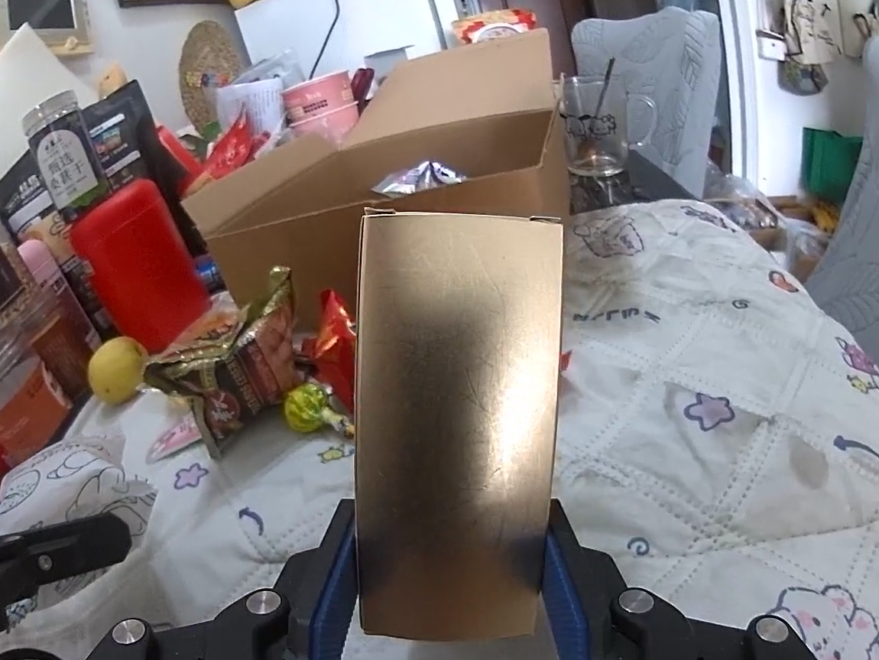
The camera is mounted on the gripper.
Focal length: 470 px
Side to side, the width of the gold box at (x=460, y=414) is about 0.043 metres.
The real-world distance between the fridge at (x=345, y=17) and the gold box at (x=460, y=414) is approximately 1.121 metres.
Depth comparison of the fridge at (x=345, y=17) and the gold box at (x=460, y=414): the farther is the fridge.
